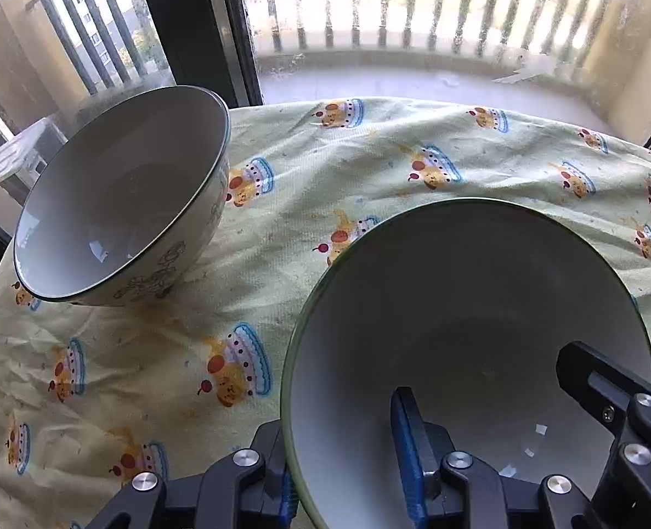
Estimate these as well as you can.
the surface at x=348, y=56 distance from viewpoint ... 158.4 centimeters.
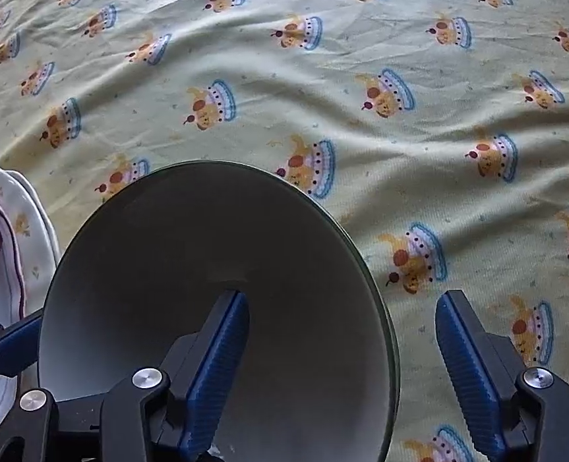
the surface at x=51, y=34 distance from viewpoint ... 30.6 centimeters.
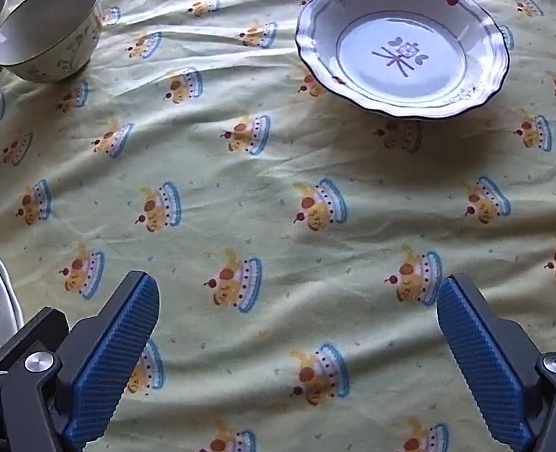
the surface at x=400, y=248 distance from viewpoint ... 25.9 centimeters.
